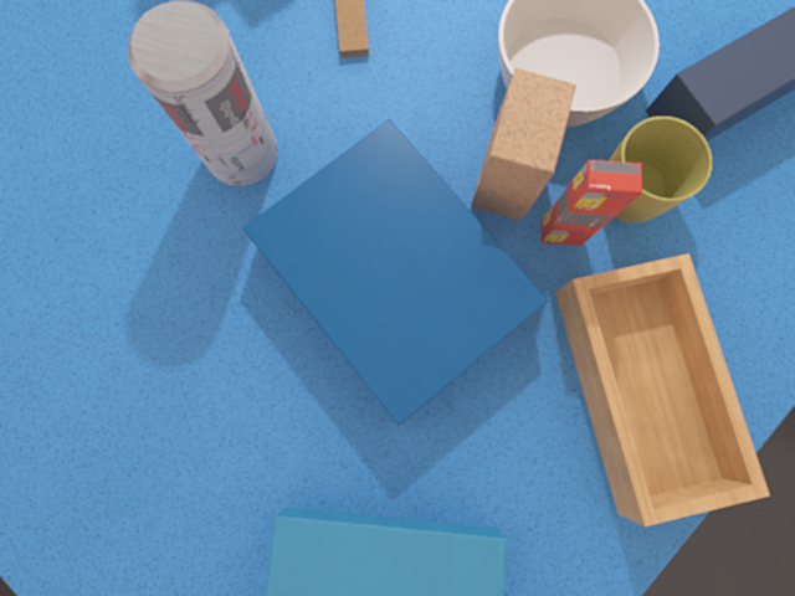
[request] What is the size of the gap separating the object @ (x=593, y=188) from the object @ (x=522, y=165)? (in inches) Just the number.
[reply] 0.5
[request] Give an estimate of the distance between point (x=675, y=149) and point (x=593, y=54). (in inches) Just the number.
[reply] 4.0
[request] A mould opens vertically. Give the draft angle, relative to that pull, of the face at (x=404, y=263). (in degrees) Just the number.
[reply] 90
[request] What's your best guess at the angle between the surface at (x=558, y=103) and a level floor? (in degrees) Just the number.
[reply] 0
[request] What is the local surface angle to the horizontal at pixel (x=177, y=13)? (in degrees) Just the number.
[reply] 0
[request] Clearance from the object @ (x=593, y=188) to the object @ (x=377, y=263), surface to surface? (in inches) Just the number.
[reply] 1.5
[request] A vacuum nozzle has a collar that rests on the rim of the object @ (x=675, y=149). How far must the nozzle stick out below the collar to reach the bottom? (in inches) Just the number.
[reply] 2.1
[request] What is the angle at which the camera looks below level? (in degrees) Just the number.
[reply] 79
